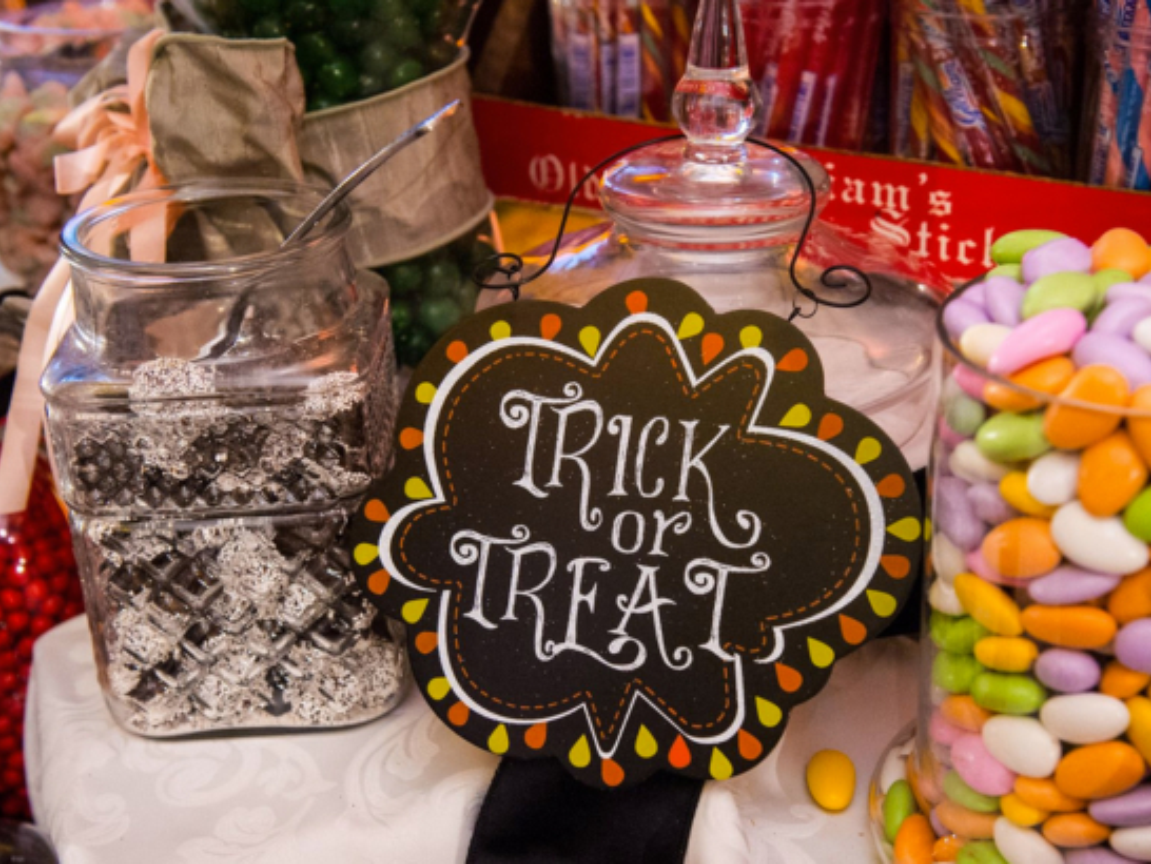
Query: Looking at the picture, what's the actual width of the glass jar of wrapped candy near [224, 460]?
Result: 11.9 cm
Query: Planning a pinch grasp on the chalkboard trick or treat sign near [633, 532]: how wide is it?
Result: 19.7 cm
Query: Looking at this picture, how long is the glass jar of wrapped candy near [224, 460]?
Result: 19.5 cm
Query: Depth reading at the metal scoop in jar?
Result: 69.1 cm
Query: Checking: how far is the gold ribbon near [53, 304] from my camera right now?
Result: 77.4 cm
